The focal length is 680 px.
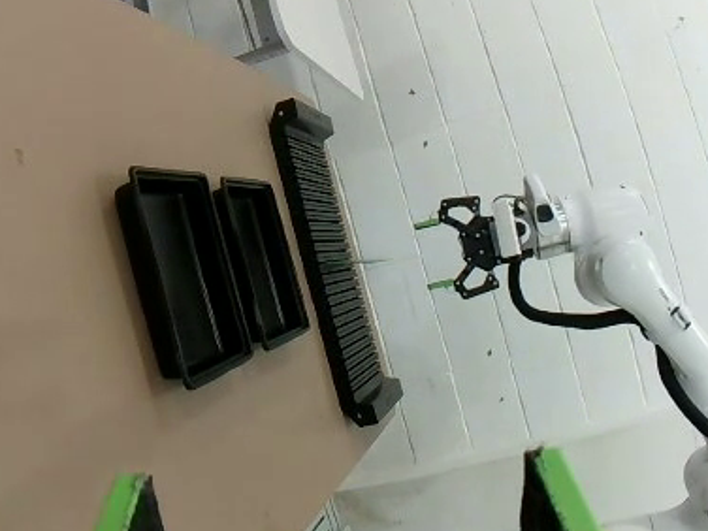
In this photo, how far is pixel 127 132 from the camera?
0.59m

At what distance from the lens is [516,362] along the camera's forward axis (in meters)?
2.06

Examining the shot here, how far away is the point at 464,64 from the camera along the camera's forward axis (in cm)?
211.9

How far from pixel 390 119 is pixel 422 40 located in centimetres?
28.8

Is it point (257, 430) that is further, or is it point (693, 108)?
point (693, 108)

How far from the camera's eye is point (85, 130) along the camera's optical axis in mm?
531

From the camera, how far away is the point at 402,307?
2.17m

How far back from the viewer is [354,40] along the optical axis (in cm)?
222.1

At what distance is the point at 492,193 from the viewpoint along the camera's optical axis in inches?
82.43

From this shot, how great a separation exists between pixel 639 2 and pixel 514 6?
0.41m

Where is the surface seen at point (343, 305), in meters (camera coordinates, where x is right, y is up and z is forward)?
(-0.015, -0.060, 1.002)

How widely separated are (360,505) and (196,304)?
5.684ft

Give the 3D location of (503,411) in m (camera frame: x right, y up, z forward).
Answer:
(0.470, -0.459, 2.072)

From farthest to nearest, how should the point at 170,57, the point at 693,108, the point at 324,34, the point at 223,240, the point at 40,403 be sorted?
the point at 693,108, the point at 324,34, the point at 170,57, the point at 223,240, the point at 40,403

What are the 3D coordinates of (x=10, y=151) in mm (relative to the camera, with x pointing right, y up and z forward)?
(-242, 80, 434)

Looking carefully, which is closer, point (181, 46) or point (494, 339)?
point (181, 46)

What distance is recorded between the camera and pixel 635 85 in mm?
1968

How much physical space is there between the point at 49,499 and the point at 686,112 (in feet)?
6.77

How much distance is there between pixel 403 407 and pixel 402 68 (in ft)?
3.63

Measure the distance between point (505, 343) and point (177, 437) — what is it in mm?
1651

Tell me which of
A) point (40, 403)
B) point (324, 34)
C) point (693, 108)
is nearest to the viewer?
point (40, 403)

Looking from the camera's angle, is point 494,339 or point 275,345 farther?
point 494,339

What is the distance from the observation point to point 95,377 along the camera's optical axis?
46.8 centimetres
